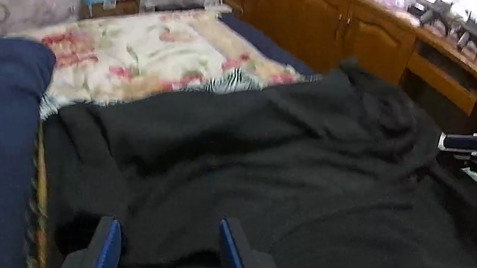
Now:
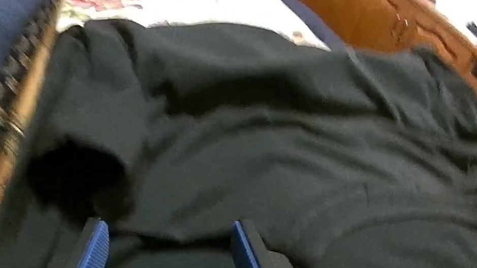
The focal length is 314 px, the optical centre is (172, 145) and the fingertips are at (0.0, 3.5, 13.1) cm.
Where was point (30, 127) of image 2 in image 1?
[48, 207]
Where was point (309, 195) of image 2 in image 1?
[251, 215]
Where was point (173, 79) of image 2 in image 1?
[139, 154]
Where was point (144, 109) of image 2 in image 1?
[122, 177]
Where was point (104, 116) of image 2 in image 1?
[97, 190]
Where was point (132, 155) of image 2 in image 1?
[122, 214]
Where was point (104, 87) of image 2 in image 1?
[93, 170]
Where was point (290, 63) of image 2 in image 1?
[223, 120]
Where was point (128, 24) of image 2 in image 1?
[96, 109]
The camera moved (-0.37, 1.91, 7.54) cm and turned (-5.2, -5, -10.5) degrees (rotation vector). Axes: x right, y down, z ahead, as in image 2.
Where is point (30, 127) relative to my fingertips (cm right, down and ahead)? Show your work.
In image 1: (48, 207)
Lens distortion: large, but it has little effect on this depth
Without the rotation = (48, 207) rotated by (5.2, 5, 10.5) degrees = (73, 156)
Parallax in x = 73 - 30 = 43 px
Pixels from centre = 73 - 172 = -99 px
Depth = (focal length * move right - pixels from centre * move ahead) / parallax = (314 * (-0.37) - (-99) * 7.54) / 43 = (-116.18 - (-746.46)) / 43 = 630.28 / 43 = 14.7 cm
Right of the camera: about -7.2 cm
Down from the camera: about -0.9 cm
From the fingertips = (right, down, depth) - fingertips = (-7.2, -0.9, 14.7) - (0.0, 3.5, 13.1) = (-7.2, -4.4, 1.6) cm
Between the fingers? no
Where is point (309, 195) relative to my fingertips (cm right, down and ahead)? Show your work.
In image 1: (251, 215)
Lens distortion: too large to triangulate
Depth by eye: about 16.5 cm
Right of the camera: about 7.8 cm
Down from the camera: about 2.8 cm
From the fingertips = (right, down, depth) - fingertips = (7.8, 2.8, 16.5) - (0.0, 3.5, 13.1) = (7.8, -0.7, 3.4) cm
Between the fingers? no
